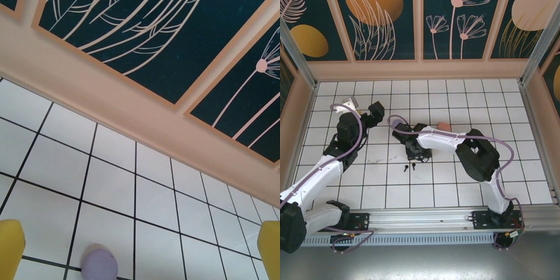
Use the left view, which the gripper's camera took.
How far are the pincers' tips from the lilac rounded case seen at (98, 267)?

9.7 inches.

